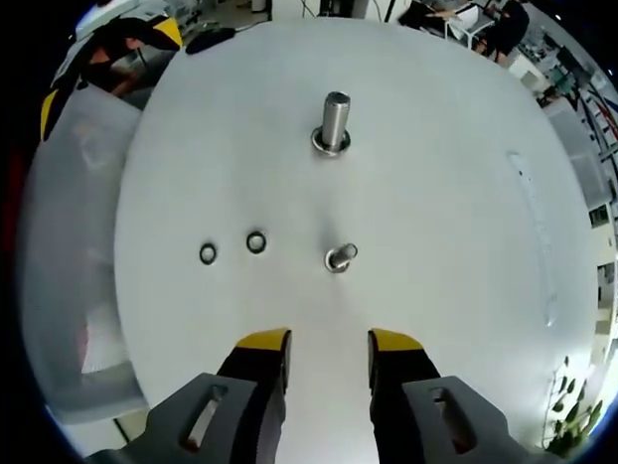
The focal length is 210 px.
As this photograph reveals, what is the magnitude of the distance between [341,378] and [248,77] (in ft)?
1.200

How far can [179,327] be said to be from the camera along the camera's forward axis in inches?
6.00

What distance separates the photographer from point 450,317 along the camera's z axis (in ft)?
0.501

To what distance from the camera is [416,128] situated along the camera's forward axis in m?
0.204

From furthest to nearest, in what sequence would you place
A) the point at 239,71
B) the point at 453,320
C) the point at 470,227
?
the point at 239,71 → the point at 470,227 → the point at 453,320

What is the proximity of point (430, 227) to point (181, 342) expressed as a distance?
25.7 cm

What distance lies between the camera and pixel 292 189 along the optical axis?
0.182 m

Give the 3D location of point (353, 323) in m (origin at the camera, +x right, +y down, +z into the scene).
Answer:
(0.035, 0.073, 0.154)

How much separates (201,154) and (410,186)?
0.218 metres

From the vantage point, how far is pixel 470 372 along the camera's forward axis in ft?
0.444

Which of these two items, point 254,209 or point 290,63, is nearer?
point 254,209

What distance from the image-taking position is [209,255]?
168mm

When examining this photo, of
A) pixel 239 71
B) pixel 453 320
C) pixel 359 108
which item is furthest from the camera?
pixel 239 71

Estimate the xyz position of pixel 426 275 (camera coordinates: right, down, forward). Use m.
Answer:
(0.104, 0.038, 0.163)

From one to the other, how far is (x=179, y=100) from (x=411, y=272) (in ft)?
1.212

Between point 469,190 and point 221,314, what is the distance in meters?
0.283

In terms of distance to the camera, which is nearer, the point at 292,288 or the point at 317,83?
the point at 292,288

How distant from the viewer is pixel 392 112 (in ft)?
0.685

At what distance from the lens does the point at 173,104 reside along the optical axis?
222mm

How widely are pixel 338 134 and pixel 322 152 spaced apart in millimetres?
31

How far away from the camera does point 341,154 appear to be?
19.1 cm

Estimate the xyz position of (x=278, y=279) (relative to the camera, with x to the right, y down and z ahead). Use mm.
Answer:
(-24, 38, 163)
